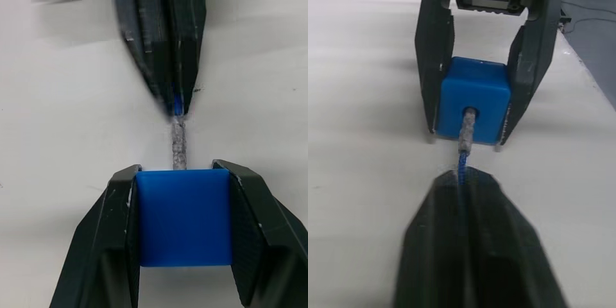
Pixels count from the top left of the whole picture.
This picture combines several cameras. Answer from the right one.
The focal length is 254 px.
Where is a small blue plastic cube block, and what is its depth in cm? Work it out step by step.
Location: (474, 99)
Edges: (441, 95), (507, 106)
Span in pixels = √((507 − 441)² + (106 − 95)²) = 67 px
Actual span ≈ 2.9 cm
Distance from the camera = focal length × actual span ÷ span in pixels = 254 × 2.9 ÷ 67 = 11.0 cm
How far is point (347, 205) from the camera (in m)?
0.097
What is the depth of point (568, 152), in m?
0.121
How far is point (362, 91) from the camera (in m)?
0.149
